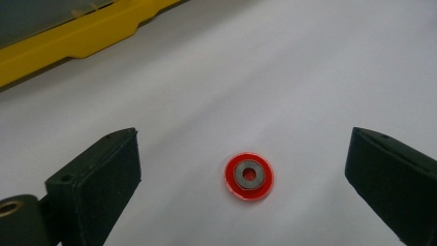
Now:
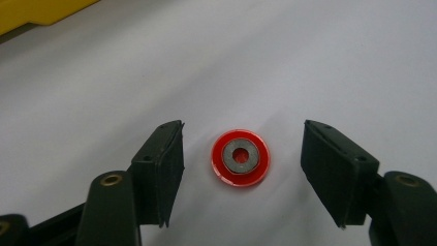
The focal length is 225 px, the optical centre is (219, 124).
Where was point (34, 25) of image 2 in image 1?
[71, 58]
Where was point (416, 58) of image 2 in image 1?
[393, 95]
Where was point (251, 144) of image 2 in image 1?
[258, 165]
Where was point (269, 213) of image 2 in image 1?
[273, 223]
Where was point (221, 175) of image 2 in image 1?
[233, 190]
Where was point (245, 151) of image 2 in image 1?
[252, 170]
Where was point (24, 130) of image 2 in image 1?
[62, 149]
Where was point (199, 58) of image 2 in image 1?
[212, 90]
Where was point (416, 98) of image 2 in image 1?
[394, 128]
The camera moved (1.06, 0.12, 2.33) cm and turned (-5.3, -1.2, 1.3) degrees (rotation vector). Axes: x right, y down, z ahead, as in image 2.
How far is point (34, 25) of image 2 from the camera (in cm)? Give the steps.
In image 1: (71, 58)
Lens distortion: small
With the camera's turn undone = (71, 58) rotated by (5.3, 1.2, -1.3) degrees = (71, 39)
Shift in x = 71 - 34 = 37 px
Pixels from centre = 71 - 219 = -148 px
Depth = (focal length * move right - pixels from centre * move ahead) / shift = (225 * 1.06 - (-148) * 2.33) / 37 = (238.5 - (-344.84)) / 37 = 583.34 / 37 = 15.8 cm
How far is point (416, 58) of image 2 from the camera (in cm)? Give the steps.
In image 1: (393, 95)
Lens distortion: small
With the camera's turn undone = (393, 95) rotated by (5.3, 1.2, -1.3) degrees = (403, 69)
Shift in x = 403 - 416 = -13 px
Pixels from centre = 403 - 219 = 184 px
Depth = (focal length * move right - pixels from centre * move ahead) / shift = (225 * 1.06 - 184 * 2.33) / (-13) = (238.5 - 428.72) / (-13) = -190.22 / (-13) = 14.6 cm
